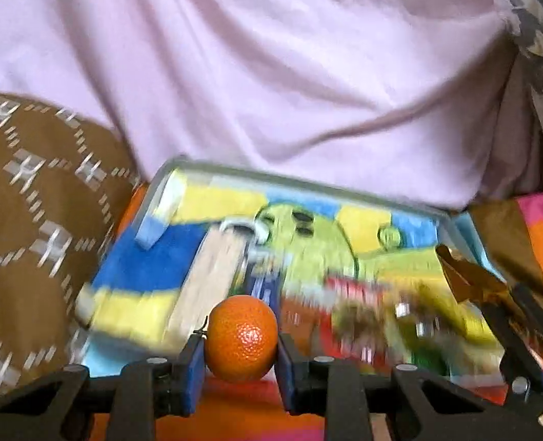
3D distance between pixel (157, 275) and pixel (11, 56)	11.7 inches
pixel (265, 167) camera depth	17.2 inches
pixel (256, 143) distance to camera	16.8 inches
